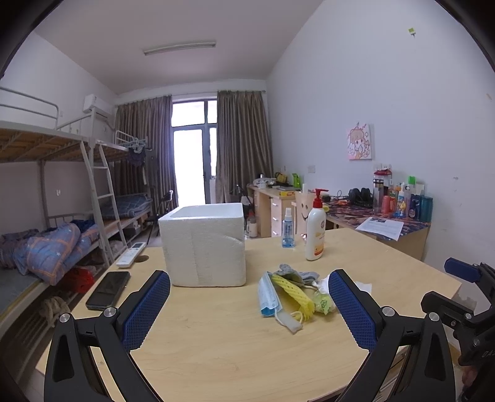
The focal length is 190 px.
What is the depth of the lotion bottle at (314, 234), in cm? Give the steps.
True size ~ 19.6 cm
Edge pixels: (313, 260), (318, 188)
Size in the image = sqrt((318 - 313)**2 + (260 - 188)**2) = 72 px
Depth = focal length * true size / size in the image = 190 * 19.6 / 72 = 51.7 cm
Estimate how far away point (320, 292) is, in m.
0.289
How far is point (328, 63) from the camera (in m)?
1.410
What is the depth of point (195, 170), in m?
3.750
